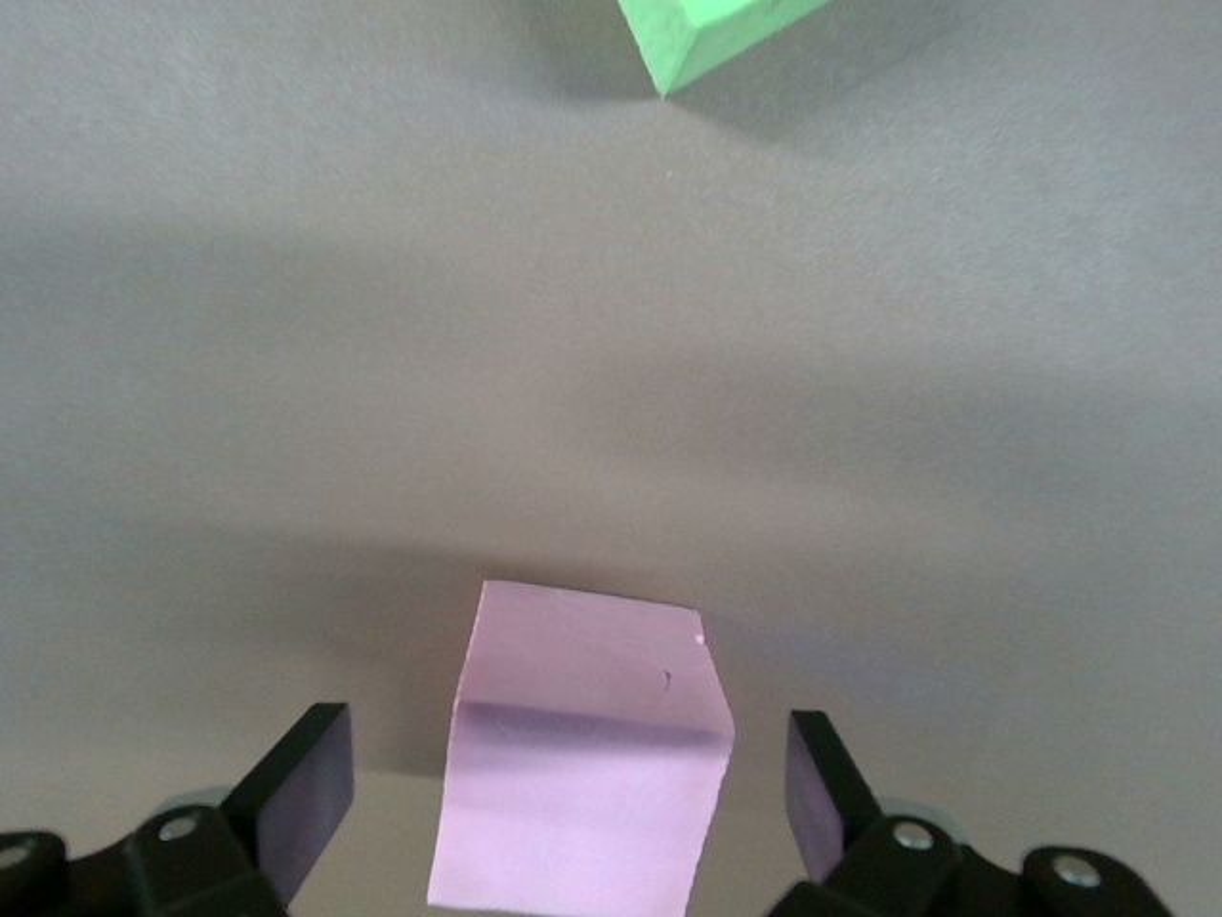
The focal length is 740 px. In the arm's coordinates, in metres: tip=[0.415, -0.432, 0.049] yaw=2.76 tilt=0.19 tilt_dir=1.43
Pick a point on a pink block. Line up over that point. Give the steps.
Pink block: pixel (592, 730)
Going straight down, the gripper lands at: (570, 746)
Error right in the image ≈ 0.006 m
Error up in the image ≈ 0.008 m
Image right, in the arm's axes = (cos(yaw), sin(yaw)) = (cos(2.76), sin(2.76)) = (-0.928, 0.372)
Image up, in the arm's axes = (-sin(yaw), cos(yaw)) = (-0.372, -0.928)
Move = error right × image right + error up × image up = 0.006 × (-0.928, 0.372) + 0.008 × (-0.372, -0.928) = (-0.009, -0.005) m
Goal = tip + move = (0.415, -0.432) + (-0.009, -0.005) = (0.406, -0.437) m
Distance to move = √((-0.009)² + (-0.005)²) = 0.010 m
Lined up to begin with (within 0.02 m)? 0.010 < 0.02, so yes
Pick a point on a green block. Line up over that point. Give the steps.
Green block: pixel (684, 37)
Going straight down, the gripper lands at: (570, 746)
Error right in the image ≈ 0.026 m
Error up in the image ≈ 0.144 m
Image right, in the arm's axes = (cos(yaw), sin(yaw)) = (cos(2.76), sin(2.76)) = (-0.928, 0.372)
Image up, in the arm's axes = (-sin(yaw), cos(yaw)) = (-0.372, -0.928)
Move = error right × image right + error up × image up = 0.026 × (-0.928, 0.372) + 0.144 × (-0.372, -0.928) = (-0.078, -0.124) m
Goal = tip + move = (0.415, -0.432) + (-0.078, -0.124) = (0.337, -0.556) m
Distance to move = √((-0.078)² + (-0.124)²) = 0.146 m
Lined up to begin with (within 0.02 m)? 0.146 ≥ 0.02, so no
